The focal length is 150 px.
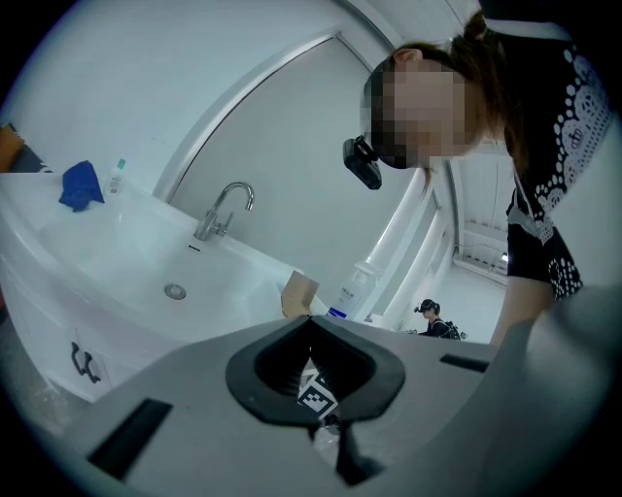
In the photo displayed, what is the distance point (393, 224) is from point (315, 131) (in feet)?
3.834

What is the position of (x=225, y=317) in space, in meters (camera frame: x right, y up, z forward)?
(-0.276, -0.234, 0.410)

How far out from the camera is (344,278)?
132.3cm

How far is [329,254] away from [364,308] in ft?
2.355

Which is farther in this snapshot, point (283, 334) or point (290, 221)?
point (290, 221)

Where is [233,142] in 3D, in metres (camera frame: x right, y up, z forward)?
(-0.390, 0.530, 0.598)

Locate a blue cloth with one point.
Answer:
[80,184]

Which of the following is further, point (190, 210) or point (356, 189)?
point (356, 189)

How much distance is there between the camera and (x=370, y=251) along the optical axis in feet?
4.606

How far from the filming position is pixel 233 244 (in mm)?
588

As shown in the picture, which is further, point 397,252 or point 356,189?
point 397,252

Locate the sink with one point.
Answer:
[146, 276]

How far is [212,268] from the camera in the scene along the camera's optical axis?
1.526ft

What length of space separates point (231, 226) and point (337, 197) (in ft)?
2.346

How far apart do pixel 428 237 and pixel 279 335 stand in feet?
9.063

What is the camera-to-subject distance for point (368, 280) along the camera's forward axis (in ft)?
1.340

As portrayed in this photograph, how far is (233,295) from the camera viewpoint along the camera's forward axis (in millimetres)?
493

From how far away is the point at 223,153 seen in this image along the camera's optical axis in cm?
59.4

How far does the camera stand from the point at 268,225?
829 mm
